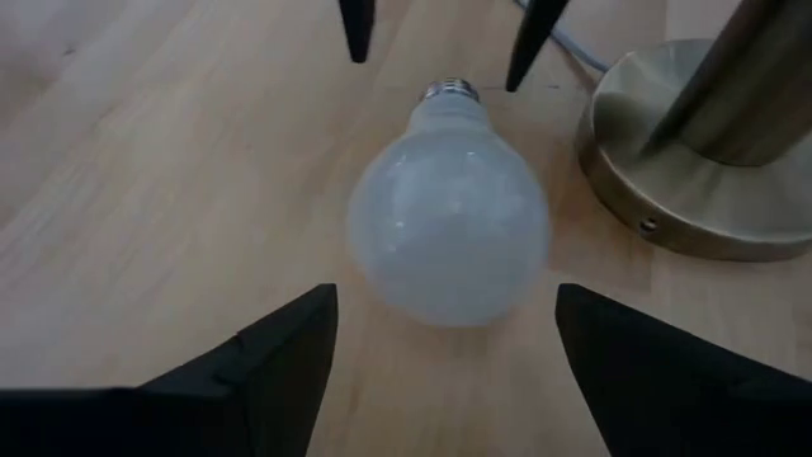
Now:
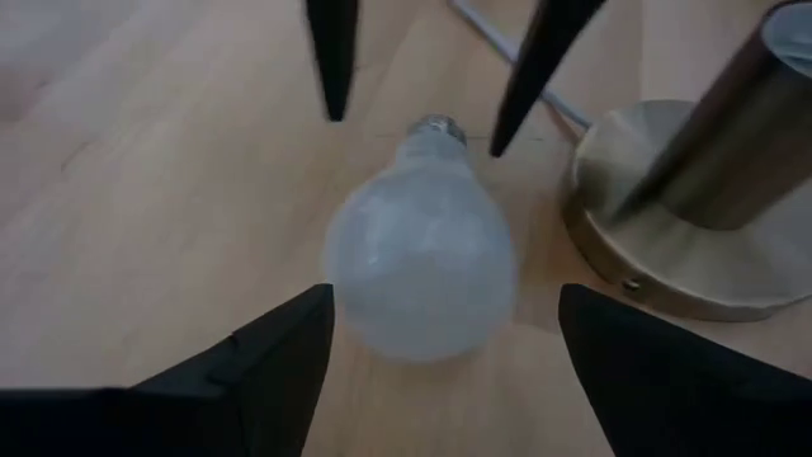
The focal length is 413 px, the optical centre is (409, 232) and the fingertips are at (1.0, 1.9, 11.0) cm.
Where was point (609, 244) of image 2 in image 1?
[627, 185]
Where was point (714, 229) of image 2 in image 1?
[738, 165]
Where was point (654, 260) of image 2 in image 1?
[674, 200]
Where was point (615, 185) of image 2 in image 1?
[634, 127]
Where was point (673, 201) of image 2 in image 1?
[693, 139]
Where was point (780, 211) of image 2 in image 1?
[811, 147]
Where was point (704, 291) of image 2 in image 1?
[728, 228]
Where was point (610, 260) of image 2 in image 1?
[628, 201]
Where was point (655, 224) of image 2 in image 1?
[675, 163]
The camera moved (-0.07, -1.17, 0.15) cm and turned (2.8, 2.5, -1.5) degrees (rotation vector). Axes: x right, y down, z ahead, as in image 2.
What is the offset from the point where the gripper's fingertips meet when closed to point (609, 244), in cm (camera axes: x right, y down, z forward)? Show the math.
In image 1: (627, 185)
Lens distortion: small
Without the rotation = (627, 185) rotated by (-2.8, -2.5, 1.5) degrees = (605, 211)
Shift in y = 211 - 244 = -33 px
Pixels from centre = 211 - 232 = -21 px
Depth = (focal length × move down - pixels from centre × move ahead) / shift = (413 × (-1.17) - (-21) × 0.15) / (-33) = (-483.21 - (-3.15)) / (-33) = -480.06 / (-33) = 14.5 cm
Right of the camera = (x - centre x) × depth / focal length = (609 - 409) × 14.5 / 413 = 7.0 cm
Down from the camera = (y - centre y) × depth / focal length = (244 - 232) × 14.5 / 413 = 0.4 cm
From the fingertips = (right, down, depth) - fingertips = (7.0, 0.4, 14.5) - (1.0, 1.9, 11.0) = (6.0, -1.5, 3.5) cm
Would the fingertips close on that exact spot? no
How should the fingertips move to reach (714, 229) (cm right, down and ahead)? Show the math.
In image 1: (738, 165)
Lens distortion: small
Without the rotation = (738, 165) rotated by (-2.8, -2.5, 1.5) degrees = (709, 195)
Shift in y = 195 - 229 = -34 px
Pixels from centre = 195 - 232 = -37 px
Depth = (focal length × move down - pixels from centre × move ahead) / shift = (413 × (-1.17) - (-37) × 0.15) / (-34) = (-483.21 - (-5.55)) / (-34) = -477.66 / (-34) = 14.0 cm
Right of the camera ≈ 10.5 cm
Down from the camera ≈ -0.1 cm
From the fingertips = (right, down, depth) - fingertips = (10.5, -0.1, 14.0) - (1.0, 1.9, 11.0) = (9.5, -2.0, 3.0) cm
Would the fingertips close on that exact spot? no
